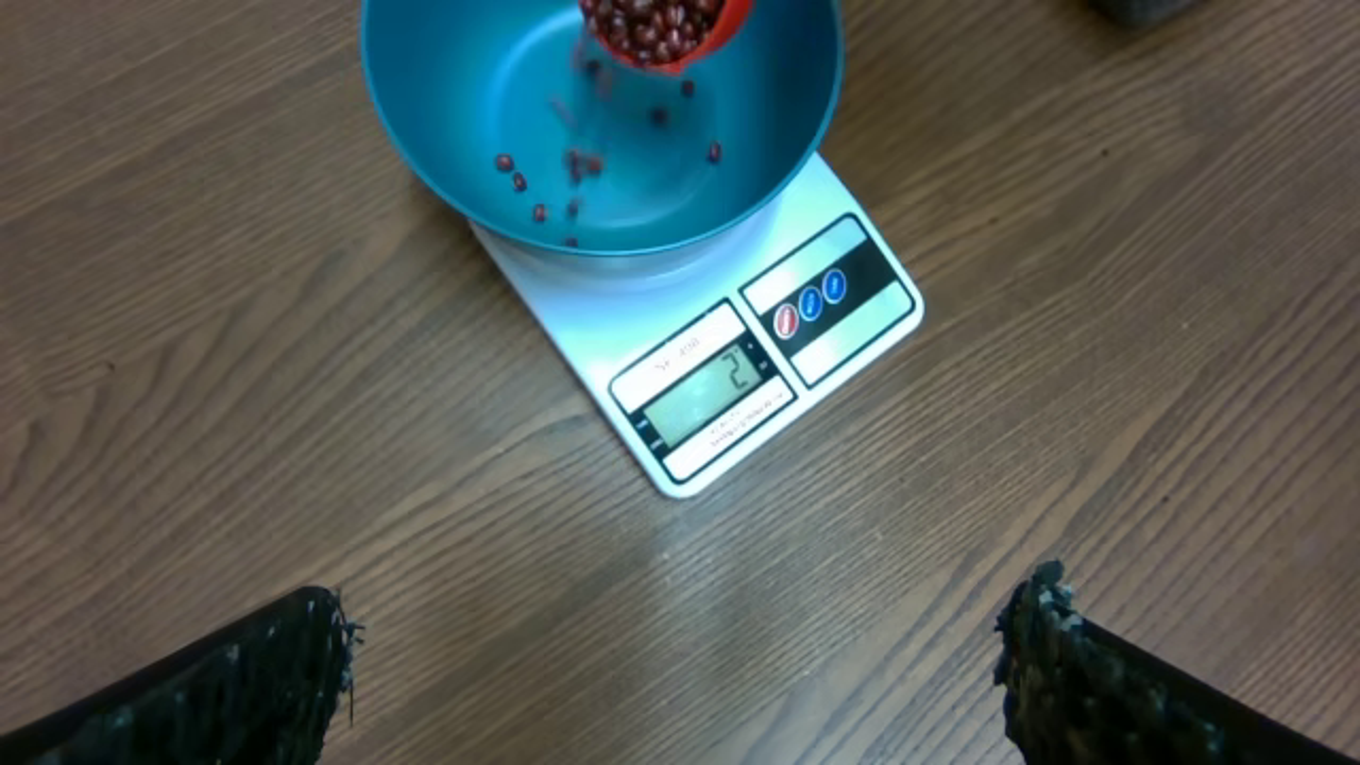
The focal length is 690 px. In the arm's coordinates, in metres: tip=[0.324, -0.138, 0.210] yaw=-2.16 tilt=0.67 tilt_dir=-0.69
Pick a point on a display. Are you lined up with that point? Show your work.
Display: at (725, 379)
Where the gripper would land if lowered vertically: (643, 559)
Offset right in the image ≈ 0.035 m
Offset up in the image ≈ 0.079 m
Image right, in the arm's axes = (cos(yaw), sin(yaw)) = (cos(-2.16), sin(-2.16)) = (-0.556, -0.831)
Image up, in the arm's axes = (-sin(yaw), cos(yaw)) = (0.831, -0.556)
Move = offset right × image right + offset up × image up = 0.035 × (-0.556, -0.831) + 0.079 × (0.831, -0.556) = (0.046, -0.073) m
Target = tip + move = (0.324, -0.138) + (0.046, -0.073) = (0.370, -0.211) m
Length of the move = √(0.046² + (-0.073)²) = 0.086 m
Lined up (within 0.02 m)? 0.086 ≥ 0.02, so no
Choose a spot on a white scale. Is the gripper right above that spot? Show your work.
White scale: at (710, 332)
Where the gripper would land if lowered vertically: (643, 559)
Offset right in the image ≈ 0.028 m
Offset up in the image ≈ 0.098 m
Image right, in the arm's axes = (cos(yaw), sin(yaw)) = (cos(-2.16), sin(-2.16)) = (-0.556, -0.831)
Image up, in the arm's axes = (-sin(yaw), cos(yaw)) = (0.831, -0.556)
Move = offset right × image right + offset up × image up = 0.028 × (-0.556, -0.831) + 0.098 × (0.831, -0.556) = (0.066, -0.078) m
Target = tip + move = (0.324, -0.138) + (0.066, -0.078) = (0.390, -0.216) m
Length of the move = √(0.066² + (-0.078)²) = 0.102 m
Lined up (within 0.02 m)? 0.102 ≥ 0.02, so no
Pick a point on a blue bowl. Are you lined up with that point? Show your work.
Blue bowl: at (483, 88)
Where the gripper would land if lowered vertically: (643, 559)
Offset right in the image ≈ -0.072 m
Offset up in the image ≈ 0.195 m
Image right, in the arm's axes = (cos(yaw), sin(yaw)) = (cos(-2.16), sin(-2.16)) = (-0.556, -0.831)
Image up, in the arm's axes = (-sin(yaw), cos(yaw)) = (0.831, -0.556)
Move = offset right × image right + offset up × image up = -0.072 × (-0.556, -0.831) + 0.195 × (0.831, -0.556) = (0.202, -0.049) m
Target = tip + move = (0.324, -0.138) + (0.202, -0.049) = (0.526, -0.187) m
Length of the move = √(0.202² + (-0.049)²) = 0.208 m
Lined up (within 0.02 m)? 0.208 ≥ 0.02, so no
